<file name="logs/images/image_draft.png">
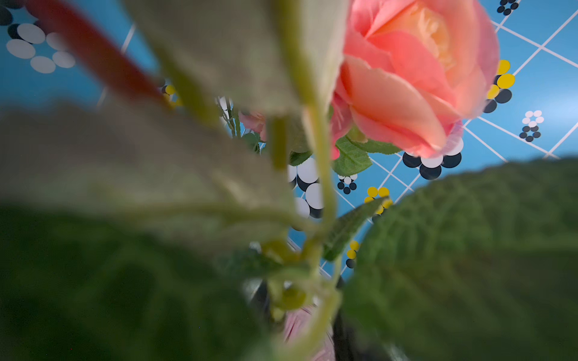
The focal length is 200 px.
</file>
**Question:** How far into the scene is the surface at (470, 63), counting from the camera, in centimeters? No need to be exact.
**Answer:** Roughly 7 cm from the viewpoint.

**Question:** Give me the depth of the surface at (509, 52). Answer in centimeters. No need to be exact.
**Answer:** Depth: 43 cm.

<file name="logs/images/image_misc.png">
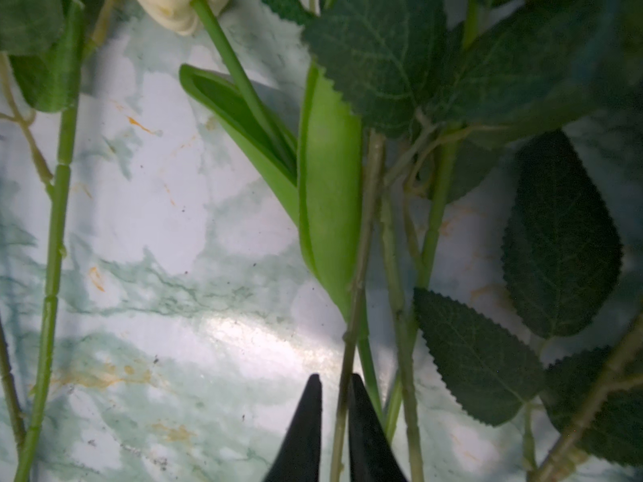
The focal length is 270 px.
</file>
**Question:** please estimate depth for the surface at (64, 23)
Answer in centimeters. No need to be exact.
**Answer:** 10 cm.

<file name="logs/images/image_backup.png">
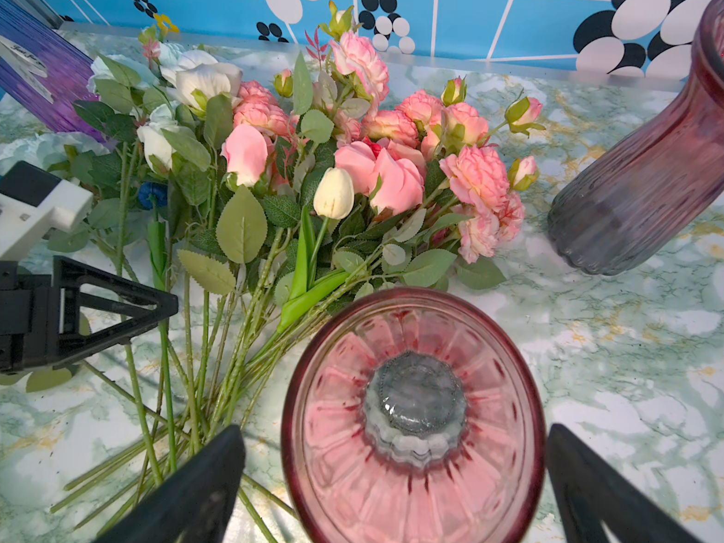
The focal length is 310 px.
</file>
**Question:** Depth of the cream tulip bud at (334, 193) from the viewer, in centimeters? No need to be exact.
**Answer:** 29 cm from the camera.

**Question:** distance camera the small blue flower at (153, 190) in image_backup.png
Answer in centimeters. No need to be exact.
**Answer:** About 42 cm.

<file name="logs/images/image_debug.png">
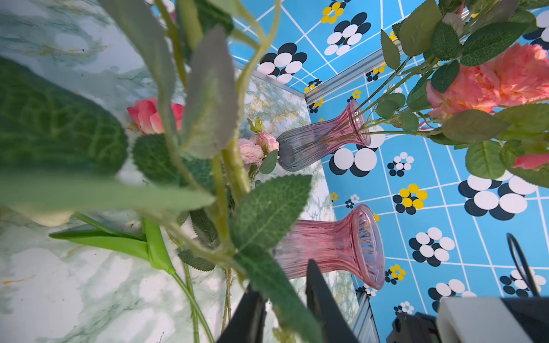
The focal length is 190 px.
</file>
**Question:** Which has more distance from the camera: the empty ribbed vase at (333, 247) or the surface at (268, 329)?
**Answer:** The surface at (268, 329) is the more distant one.

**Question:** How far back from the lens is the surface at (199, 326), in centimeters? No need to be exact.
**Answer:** Roughly 26 cm.

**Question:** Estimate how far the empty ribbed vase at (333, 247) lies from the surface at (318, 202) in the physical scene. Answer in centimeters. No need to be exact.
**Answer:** Best guess: 37 cm.

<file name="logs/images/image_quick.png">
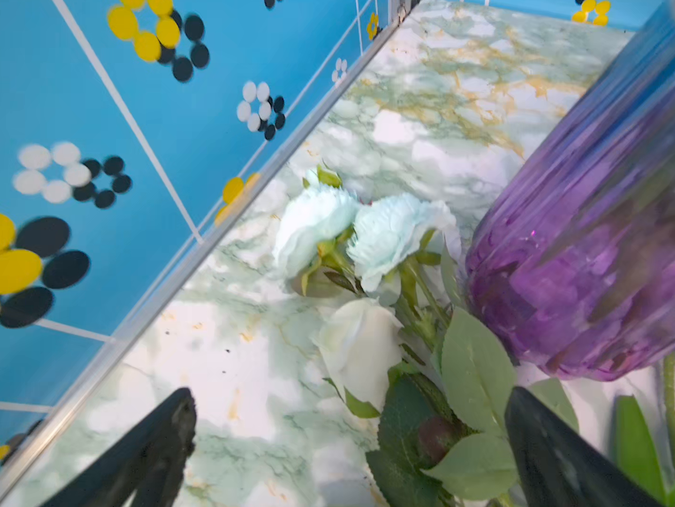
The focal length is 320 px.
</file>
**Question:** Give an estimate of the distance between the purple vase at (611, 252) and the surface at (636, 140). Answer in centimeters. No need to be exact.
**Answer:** My estimate is 4 cm.

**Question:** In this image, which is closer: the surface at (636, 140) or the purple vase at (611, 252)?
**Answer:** The surface at (636, 140) is in front.

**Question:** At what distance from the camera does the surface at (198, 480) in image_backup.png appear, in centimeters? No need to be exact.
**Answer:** About 9 cm from the camera.

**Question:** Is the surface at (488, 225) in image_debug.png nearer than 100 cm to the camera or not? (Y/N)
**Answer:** Y.

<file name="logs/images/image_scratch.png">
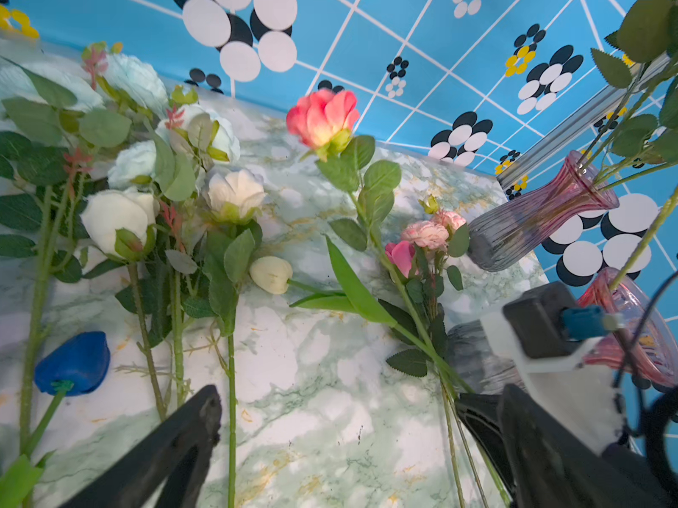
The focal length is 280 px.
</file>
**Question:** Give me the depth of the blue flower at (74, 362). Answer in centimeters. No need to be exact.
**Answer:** 22 cm.

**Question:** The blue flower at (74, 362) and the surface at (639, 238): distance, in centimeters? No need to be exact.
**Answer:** 89 cm

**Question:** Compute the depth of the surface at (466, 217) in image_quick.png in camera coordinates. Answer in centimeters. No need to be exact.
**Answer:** 25 cm, roughly.

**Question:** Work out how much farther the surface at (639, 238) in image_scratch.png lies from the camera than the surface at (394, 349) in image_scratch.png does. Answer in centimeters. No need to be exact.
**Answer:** By about 19 cm.

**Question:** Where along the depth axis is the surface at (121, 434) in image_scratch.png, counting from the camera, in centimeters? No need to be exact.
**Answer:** About 23 cm from the camera.

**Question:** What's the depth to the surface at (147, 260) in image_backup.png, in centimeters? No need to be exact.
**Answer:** It's roughly 40 cm from the lens.

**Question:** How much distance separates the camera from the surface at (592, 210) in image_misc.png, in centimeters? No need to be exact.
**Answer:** 9 cm or so.

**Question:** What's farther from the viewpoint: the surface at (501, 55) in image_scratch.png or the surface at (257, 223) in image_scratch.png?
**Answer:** My answer is the surface at (501, 55) in image_scratch.png.

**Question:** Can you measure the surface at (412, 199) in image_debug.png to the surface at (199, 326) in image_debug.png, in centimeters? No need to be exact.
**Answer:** approx 64 cm

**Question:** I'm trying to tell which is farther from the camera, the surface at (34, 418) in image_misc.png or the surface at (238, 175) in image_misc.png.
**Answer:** The surface at (34, 418) in image_misc.png sits farther back.

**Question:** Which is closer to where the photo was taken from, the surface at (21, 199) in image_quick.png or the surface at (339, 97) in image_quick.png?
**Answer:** That would be the surface at (21, 199) in image_quick.png.

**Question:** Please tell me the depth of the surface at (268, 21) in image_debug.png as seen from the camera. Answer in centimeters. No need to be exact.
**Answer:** 44 cm, roughly.

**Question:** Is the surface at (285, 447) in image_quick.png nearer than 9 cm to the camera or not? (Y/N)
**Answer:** N.

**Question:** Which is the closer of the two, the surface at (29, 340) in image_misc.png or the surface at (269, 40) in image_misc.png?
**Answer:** The closer one is the surface at (269, 40) in image_misc.png.

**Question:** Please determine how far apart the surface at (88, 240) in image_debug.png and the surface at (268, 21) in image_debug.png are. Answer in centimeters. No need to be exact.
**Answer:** Close to 47 cm.

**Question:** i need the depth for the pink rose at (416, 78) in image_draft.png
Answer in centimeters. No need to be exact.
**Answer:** Somewhere near 7 cm.

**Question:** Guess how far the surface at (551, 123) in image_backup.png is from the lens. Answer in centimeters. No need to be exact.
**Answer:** Close to 39 cm.

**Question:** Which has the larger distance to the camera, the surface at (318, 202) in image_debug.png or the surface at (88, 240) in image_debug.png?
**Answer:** It would be the surface at (318, 202) in image_debug.png.

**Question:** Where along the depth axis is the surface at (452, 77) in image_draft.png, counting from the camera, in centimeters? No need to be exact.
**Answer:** It's roughly 7 cm from the lens.

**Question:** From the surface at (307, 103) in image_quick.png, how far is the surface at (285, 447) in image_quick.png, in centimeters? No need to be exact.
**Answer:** ~33 cm

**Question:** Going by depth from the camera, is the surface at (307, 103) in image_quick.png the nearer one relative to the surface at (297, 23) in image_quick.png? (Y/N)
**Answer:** N.

